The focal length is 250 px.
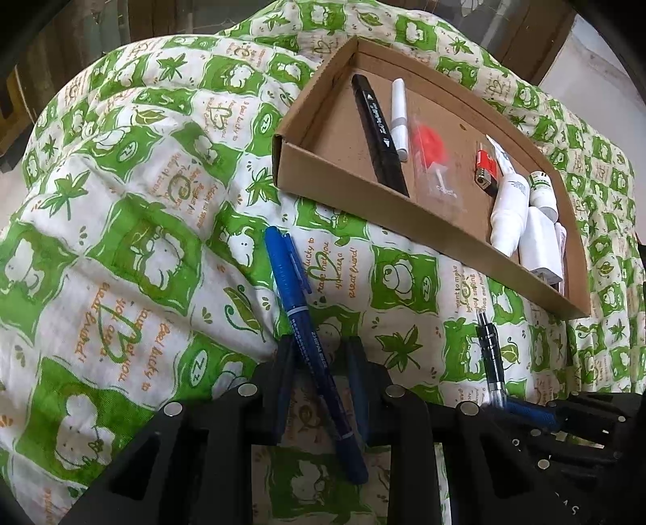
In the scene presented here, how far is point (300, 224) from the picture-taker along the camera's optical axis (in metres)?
0.138

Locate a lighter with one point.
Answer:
(485, 168)

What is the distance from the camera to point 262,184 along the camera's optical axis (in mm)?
136

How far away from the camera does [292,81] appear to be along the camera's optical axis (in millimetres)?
146

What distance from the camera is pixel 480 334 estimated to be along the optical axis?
0.132 m

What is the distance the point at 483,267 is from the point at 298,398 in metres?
0.134

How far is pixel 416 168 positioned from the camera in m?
0.152

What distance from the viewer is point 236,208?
13.0 cm

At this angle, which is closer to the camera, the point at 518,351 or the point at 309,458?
the point at 309,458

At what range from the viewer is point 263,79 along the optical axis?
12.7 cm

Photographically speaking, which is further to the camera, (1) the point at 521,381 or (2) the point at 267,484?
(1) the point at 521,381

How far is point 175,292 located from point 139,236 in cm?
2.5

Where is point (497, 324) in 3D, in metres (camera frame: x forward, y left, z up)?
(0.137, -0.122, -0.032)

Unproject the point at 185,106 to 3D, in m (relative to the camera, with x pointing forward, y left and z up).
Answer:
(0.120, 0.091, 0.116)

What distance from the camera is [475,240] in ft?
0.354

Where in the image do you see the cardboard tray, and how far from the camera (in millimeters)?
[279,162], 109 millimeters

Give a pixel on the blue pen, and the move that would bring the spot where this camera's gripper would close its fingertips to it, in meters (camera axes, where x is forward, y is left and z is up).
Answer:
(311,335), offset (-0.021, 0.004, 0.009)

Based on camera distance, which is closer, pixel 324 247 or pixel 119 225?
pixel 119 225

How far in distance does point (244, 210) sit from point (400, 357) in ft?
0.381

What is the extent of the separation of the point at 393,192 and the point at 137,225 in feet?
0.344

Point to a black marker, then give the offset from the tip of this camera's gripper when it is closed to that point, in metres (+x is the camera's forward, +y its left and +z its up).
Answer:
(378, 133), offset (0.006, -0.038, 0.127)
